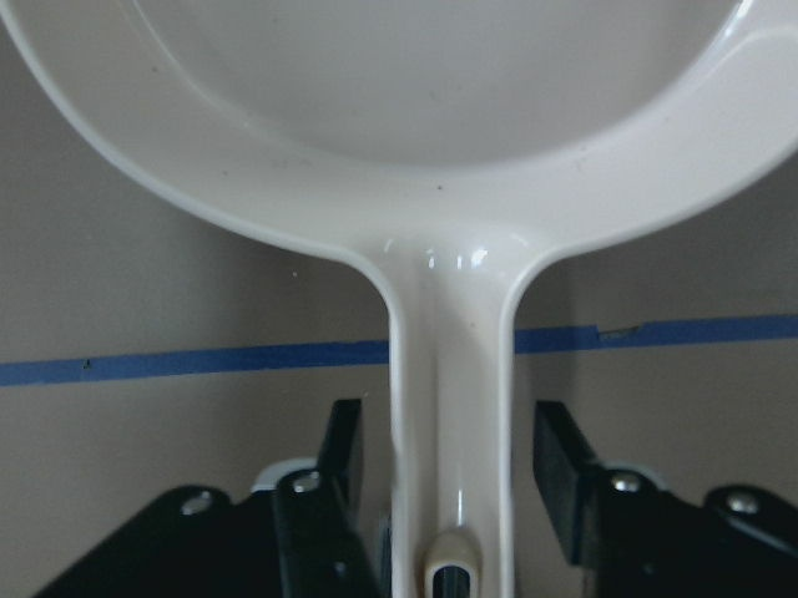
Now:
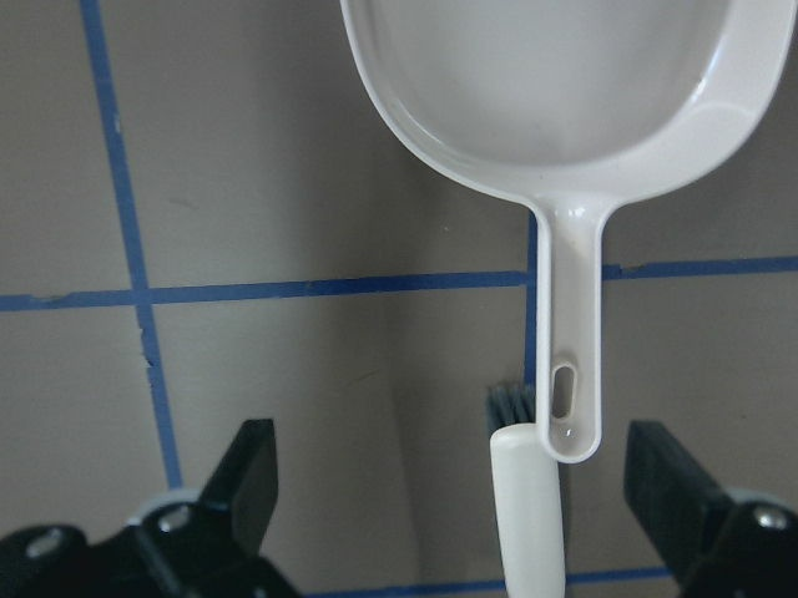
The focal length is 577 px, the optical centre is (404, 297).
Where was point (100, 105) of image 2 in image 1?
out of view
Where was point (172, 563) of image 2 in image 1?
on the gripper
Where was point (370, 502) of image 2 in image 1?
out of view
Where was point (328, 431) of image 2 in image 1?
hidden
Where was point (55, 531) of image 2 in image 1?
on the gripper
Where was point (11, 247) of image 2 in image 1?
out of view
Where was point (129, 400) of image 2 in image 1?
out of view
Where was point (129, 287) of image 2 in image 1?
out of view
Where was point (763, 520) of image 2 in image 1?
on the gripper
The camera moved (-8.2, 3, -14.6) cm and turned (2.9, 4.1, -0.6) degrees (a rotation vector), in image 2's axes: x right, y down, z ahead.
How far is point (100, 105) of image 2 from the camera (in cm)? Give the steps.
In image 1: out of view, so can't triangulate
Estimated depth ≈ 31.8 cm
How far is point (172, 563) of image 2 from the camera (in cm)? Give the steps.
In image 1: it moves with the camera, so can't triangulate
Estimated depth ≈ 8.9 cm
